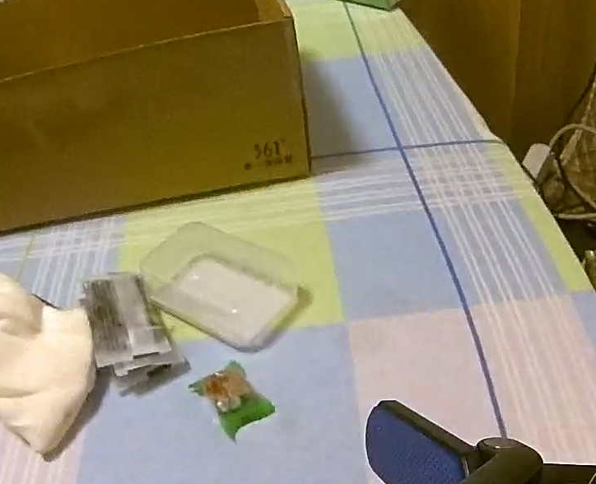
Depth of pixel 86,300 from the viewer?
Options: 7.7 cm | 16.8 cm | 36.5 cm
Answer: 36.5 cm
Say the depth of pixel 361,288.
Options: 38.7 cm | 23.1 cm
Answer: 38.7 cm
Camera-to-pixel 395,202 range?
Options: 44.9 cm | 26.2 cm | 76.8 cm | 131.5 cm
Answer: 44.9 cm
